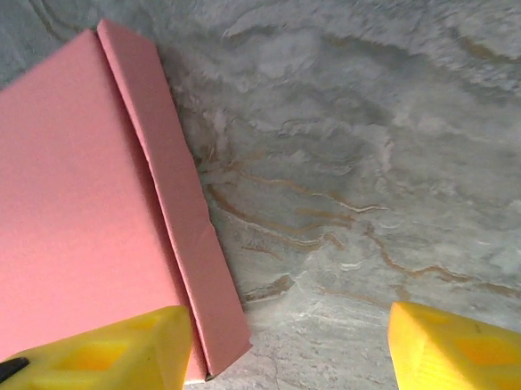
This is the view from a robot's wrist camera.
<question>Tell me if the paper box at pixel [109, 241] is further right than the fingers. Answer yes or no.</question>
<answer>no</answer>
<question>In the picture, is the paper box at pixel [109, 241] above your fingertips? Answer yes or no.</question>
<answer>Yes.</answer>
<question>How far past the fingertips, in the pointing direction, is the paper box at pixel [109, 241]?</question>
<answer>It's 3.7 cm.</answer>
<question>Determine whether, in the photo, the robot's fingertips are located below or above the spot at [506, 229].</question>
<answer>In the photo, the robot's fingertips are below the spot at [506, 229].</answer>
